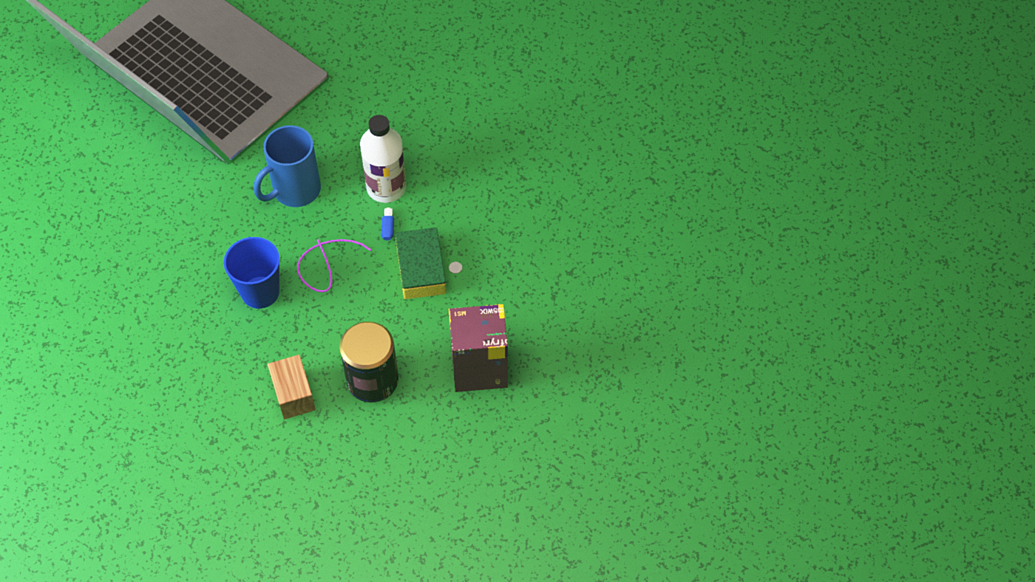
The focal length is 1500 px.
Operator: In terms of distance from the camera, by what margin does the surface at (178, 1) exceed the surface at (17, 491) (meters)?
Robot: 0.44m.
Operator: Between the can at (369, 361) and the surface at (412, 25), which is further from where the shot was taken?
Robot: The surface at (412, 25).
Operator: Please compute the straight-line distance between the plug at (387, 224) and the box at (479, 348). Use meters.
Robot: 0.33m.
